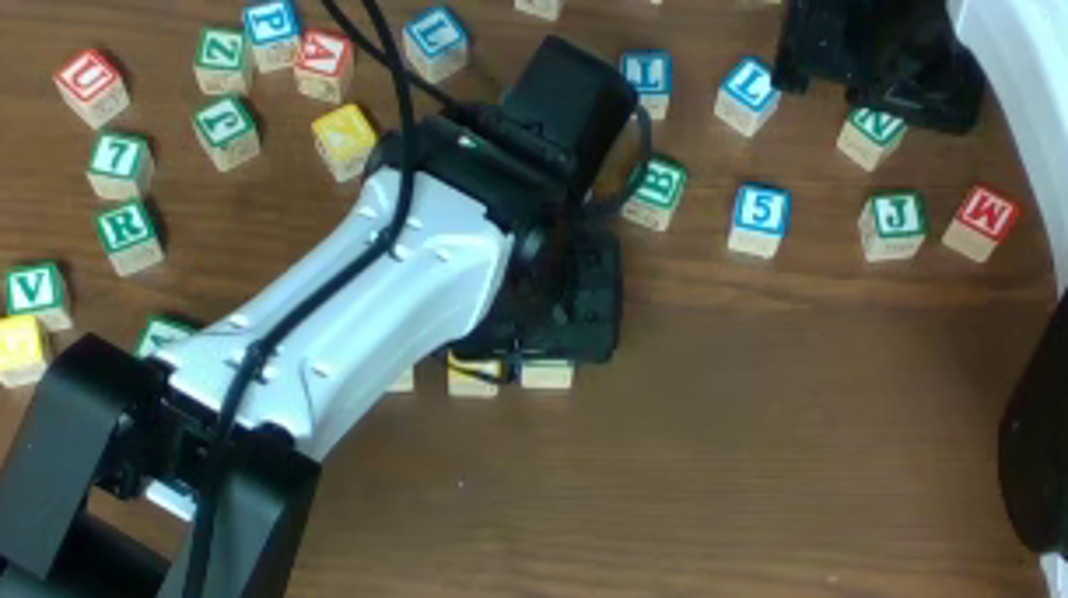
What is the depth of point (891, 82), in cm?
83.8
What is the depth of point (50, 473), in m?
0.503
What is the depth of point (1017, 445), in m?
0.635
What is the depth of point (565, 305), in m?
0.813
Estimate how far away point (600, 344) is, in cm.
82.2
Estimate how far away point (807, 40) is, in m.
0.844
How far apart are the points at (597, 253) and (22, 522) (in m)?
0.401
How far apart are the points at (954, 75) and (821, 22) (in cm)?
7.6
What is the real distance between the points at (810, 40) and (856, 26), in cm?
2.7
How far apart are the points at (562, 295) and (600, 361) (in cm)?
5.8
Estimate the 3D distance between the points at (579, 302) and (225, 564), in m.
0.376
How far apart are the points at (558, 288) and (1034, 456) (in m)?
0.257
